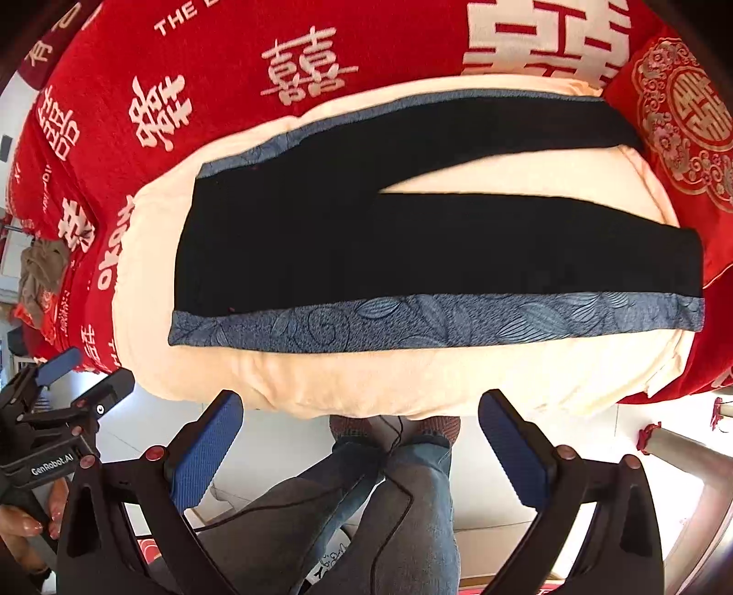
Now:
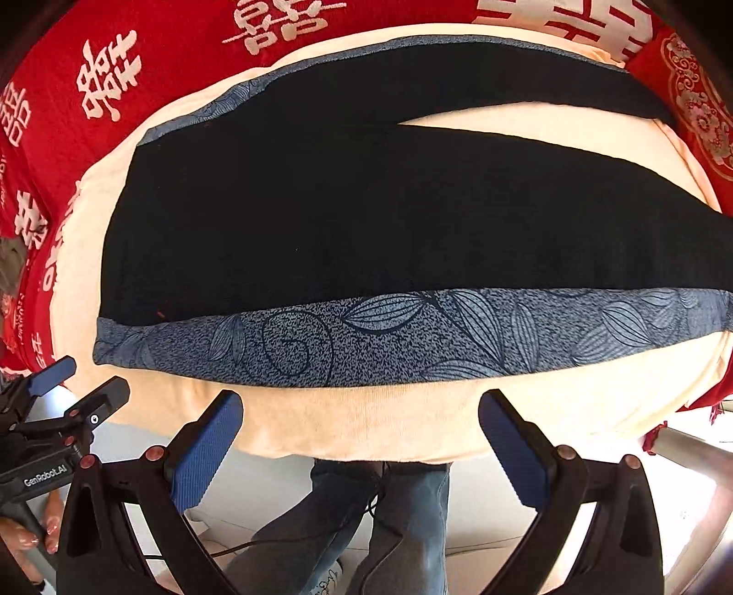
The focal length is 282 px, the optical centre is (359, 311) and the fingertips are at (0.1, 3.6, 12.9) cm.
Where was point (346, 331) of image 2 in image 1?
[357, 318]
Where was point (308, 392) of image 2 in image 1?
[334, 355]
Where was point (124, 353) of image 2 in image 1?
[199, 336]
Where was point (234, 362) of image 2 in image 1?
[288, 338]
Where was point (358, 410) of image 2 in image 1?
[364, 368]
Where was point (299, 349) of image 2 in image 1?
[330, 329]
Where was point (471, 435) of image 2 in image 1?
[437, 391]
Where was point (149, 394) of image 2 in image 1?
[215, 367]
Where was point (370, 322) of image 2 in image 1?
[370, 313]
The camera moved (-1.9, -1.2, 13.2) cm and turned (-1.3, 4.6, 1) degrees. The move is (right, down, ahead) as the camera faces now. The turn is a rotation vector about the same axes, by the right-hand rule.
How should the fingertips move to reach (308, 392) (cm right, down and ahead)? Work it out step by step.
Same point in image 1: (334, 355)
Lens distortion: small
Without the rotation = (334, 355) rotated by (1.3, -4.6, -1) degrees = (312, 350)
Disparity in y = 350 - 392 = -42 px
Pixels from centre = 350 - 311 = 39 px
Depth = (focal length · move down - pixels from centre · move ahead) / disparity = (282 · (-1.2) - 39 · 13.2) / (-42) = (-338.4 - 514.8) / (-42) = -853.2 / (-42) = 20.3 cm
Right of the camera ≈ -3.9 cm
Down from the camera ≈ 6.0 cm
Offset = (right, down, depth) - fingertips = (-3.9, 6.0, 20.3) - (0.1, 3.6, 12.9) = (-4.0, 2.4, 7.4) cm
Is that point where the fingertips would close? no
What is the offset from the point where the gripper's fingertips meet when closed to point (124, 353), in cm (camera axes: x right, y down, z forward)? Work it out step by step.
Same point in image 1: (199, 336)
Lens distortion: too large to triangulate
Depth by eye ≈ 21.6 cm
Right of the camera ≈ -24.7 cm
Down from the camera ≈ 4.4 cm
Offset = (right, down, depth) - fingertips = (-24.7, 4.4, 21.6) - (0.1, 3.6, 12.9) = (-24.8, 0.8, 8.7) cm
Is that point where the fingertips would close? no
